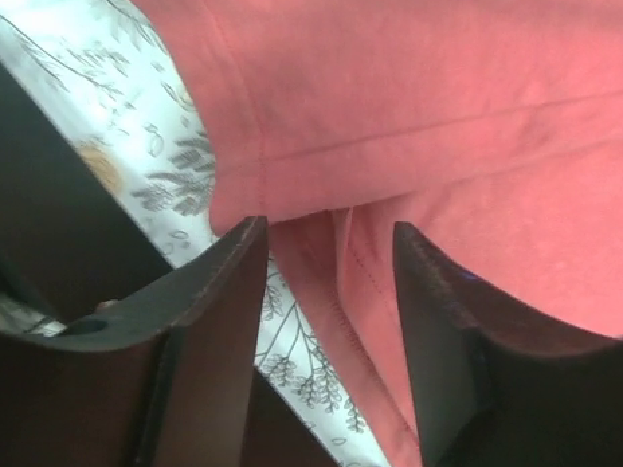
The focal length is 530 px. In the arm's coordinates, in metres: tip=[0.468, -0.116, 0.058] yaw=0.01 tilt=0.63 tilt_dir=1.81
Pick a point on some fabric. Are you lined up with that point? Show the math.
Fabric: pixel (497, 44)
Going straight down, the gripper lands at: (347, 190)
Gap right in the picture ≈ 0.047 m
Gap up in the picture ≈ 0.051 m
Picture right, in the arm's axes = (cos(yaw), sin(yaw)) = (cos(0.01), sin(0.01)) = (1.000, 0.010)
Picture up, in the arm's axes = (-sin(yaw), cos(yaw)) = (-0.010, 1.000)
Move = gap right · picture right + gap up · picture up = 0.047 · (1.000, 0.010) + 0.051 · (-0.010, 1.000) = (0.046, 0.051) m
Target = tip + move = (0.468, -0.116) + (0.046, 0.051) = (0.514, -0.065) m
Distance to move = √(0.046² + 0.051²) = 0.069 m
Lined up (within 0.02 m)? 0.069 ≥ 0.02, so no
